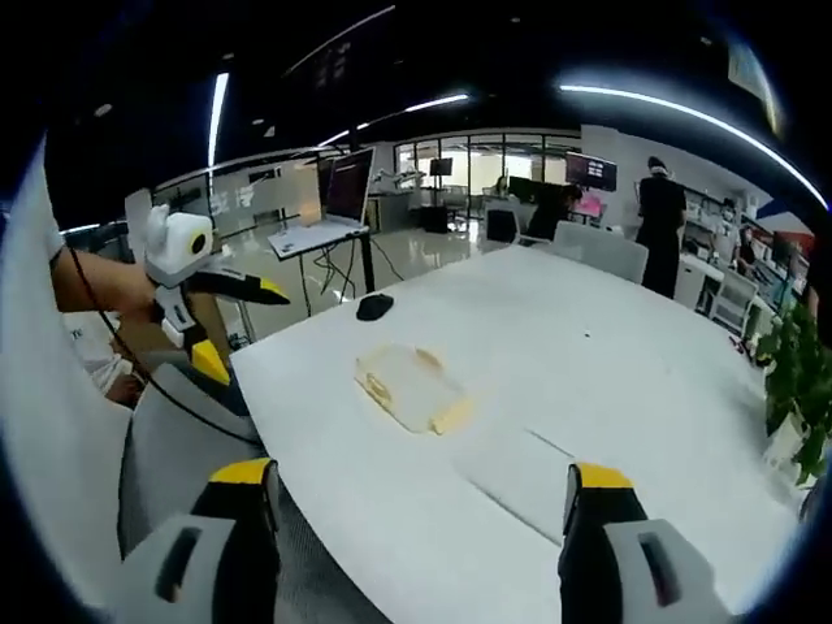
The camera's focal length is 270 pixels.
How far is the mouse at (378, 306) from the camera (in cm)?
61.7
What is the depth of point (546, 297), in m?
0.670
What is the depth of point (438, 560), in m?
0.193
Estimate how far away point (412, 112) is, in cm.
458.9
